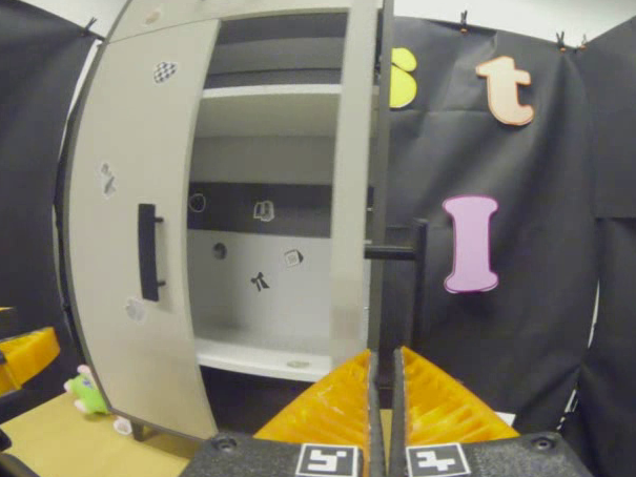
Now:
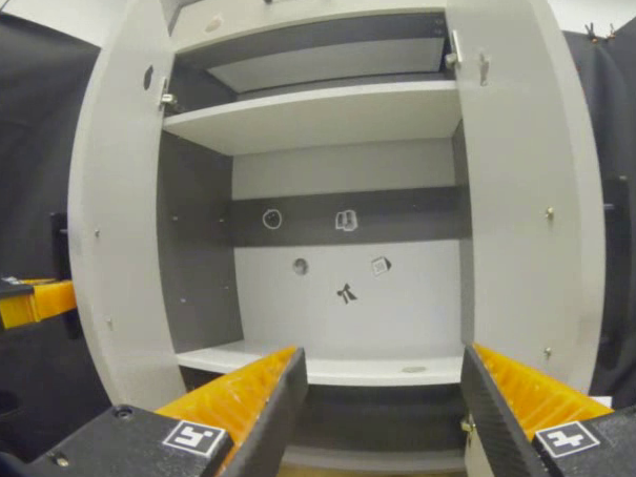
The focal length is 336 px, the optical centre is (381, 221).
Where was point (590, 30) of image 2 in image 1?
[560, 39]
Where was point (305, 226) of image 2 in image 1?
[226, 212]
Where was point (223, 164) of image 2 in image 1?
hidden
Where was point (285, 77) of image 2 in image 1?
[223, 66]
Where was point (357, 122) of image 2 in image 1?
[273, 118]
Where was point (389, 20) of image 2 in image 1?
[314, 18]
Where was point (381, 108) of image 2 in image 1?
[290, 107]
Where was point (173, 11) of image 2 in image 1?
out of view
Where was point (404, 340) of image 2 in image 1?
[310, 332]
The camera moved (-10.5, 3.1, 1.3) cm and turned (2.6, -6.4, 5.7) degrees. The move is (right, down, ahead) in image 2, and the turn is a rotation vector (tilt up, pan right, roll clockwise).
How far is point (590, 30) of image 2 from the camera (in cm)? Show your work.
In image 1: (560, 39)
Lens distortion: too large to triangulate
Depth by eye ~ 93.1 cm
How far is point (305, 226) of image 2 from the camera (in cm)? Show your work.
In image 1: (226, 212)
Lens distortion: too large to triangulate
Depth by eye ~ 74.2 cm
